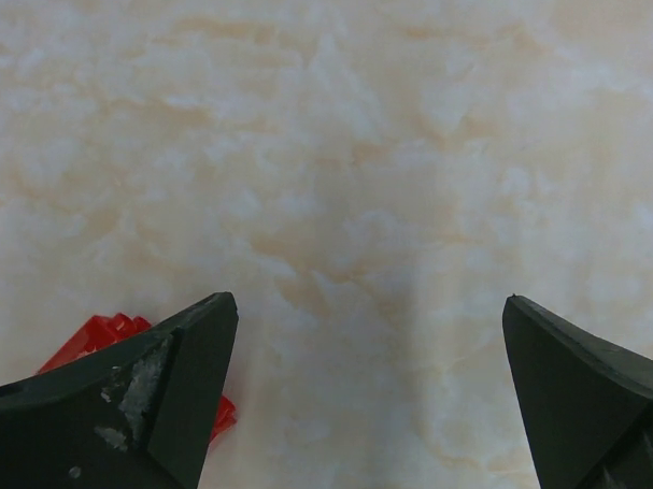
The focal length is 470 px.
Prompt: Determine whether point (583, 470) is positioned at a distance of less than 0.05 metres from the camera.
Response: Nope

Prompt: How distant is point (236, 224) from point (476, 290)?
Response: Close to 0.113 metres.

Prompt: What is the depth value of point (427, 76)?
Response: It's roughly 0.229 metres from the lens.

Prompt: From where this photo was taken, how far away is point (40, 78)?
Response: Its depth is about 0.241 metres.

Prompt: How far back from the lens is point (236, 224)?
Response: It's roughly 0.217 metres from the lens.

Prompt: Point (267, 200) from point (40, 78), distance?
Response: My estimate is 0.132 metres.

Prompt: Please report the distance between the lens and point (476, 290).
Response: Roughly 0.202 metres.

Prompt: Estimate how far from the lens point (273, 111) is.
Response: About 0.230 metres from the camera.

